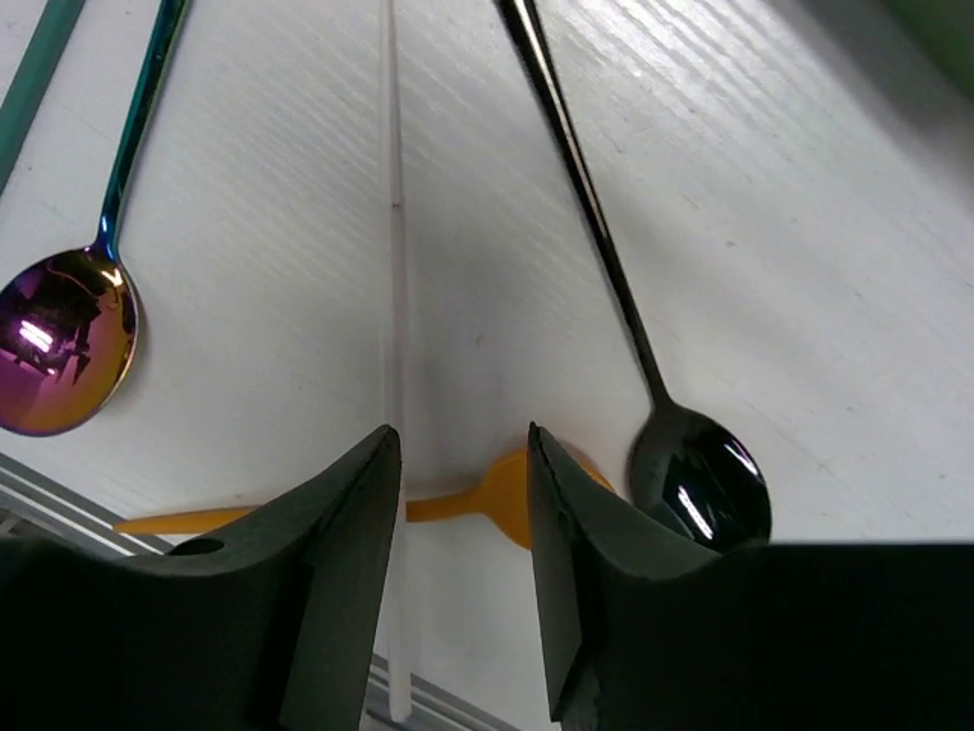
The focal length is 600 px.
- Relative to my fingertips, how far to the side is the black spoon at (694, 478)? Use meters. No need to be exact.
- Just about 0.07 meters to the right.
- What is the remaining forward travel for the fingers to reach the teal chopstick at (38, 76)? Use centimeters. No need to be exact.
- 7 centimeters.
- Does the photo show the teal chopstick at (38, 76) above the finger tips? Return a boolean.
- True.
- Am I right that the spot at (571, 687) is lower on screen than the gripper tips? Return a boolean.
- True.
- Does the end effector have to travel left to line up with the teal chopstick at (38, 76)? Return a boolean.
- True
